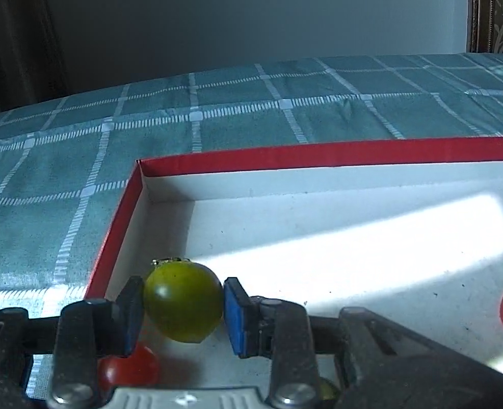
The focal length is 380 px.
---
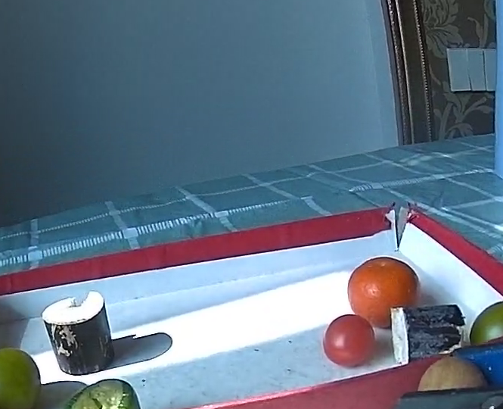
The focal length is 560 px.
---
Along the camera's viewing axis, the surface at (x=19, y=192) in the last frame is 117.7 cm out.
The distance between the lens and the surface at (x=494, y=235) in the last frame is 44.2 cm.
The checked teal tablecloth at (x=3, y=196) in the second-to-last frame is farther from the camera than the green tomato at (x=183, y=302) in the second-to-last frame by 14.5 cm.
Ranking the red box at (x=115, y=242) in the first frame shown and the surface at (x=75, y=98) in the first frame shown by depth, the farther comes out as the surface at (x=75, y=98) in the first frame shown.
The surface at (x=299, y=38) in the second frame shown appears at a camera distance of 116.5 cm.
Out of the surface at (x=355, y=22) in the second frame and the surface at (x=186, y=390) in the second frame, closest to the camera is the surface at (x=186, y=390) in the second frame.
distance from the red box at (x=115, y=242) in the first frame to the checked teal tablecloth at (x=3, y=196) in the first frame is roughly 17.0 cm
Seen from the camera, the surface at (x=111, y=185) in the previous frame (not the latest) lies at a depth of 28.0 cm.
